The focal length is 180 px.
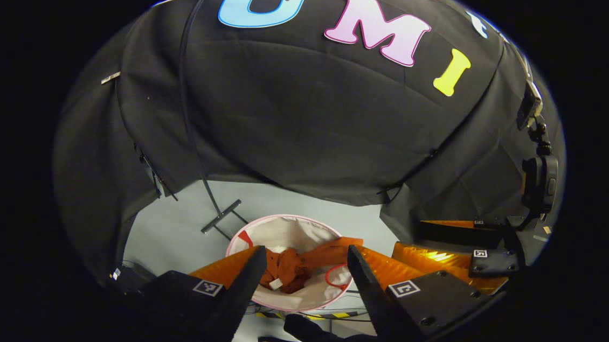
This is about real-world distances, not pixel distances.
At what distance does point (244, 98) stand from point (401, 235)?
1201 mm

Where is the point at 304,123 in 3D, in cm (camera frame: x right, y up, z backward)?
(0.1, 21.4, -66.3)

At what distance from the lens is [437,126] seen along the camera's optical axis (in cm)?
60.8

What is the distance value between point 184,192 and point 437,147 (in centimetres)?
161.1

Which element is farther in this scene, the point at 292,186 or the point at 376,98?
the point at 292,186

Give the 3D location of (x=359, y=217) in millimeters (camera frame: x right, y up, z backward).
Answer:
(381, -370, -1111)

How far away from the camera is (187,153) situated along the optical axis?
79.1cm

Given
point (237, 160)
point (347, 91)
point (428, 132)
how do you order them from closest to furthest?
1. point (347, 91)
2. point (428, 132)
3. point (237, 160)

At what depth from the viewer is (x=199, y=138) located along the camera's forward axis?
725 mm

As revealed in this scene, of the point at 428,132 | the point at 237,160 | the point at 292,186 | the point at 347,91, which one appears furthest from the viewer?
the point at 292,186

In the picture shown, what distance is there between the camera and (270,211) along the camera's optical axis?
105.1 centimetres

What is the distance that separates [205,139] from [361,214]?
43.19 inches

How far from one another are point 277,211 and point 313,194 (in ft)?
0.87

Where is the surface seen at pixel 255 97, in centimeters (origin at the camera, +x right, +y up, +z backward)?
(-18.2, 30.9, -56.6)

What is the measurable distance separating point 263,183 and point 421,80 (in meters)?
1.13

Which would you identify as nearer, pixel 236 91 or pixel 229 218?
pixel 236 91

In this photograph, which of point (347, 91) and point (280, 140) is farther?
point (280, 140)

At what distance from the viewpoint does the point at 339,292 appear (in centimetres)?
39.4

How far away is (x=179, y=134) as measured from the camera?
68.5cm

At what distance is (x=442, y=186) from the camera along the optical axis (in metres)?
0.73

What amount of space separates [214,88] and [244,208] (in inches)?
31.86

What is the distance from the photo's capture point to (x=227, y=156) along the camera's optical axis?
2.798 feet

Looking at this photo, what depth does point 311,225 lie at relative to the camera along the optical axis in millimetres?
557
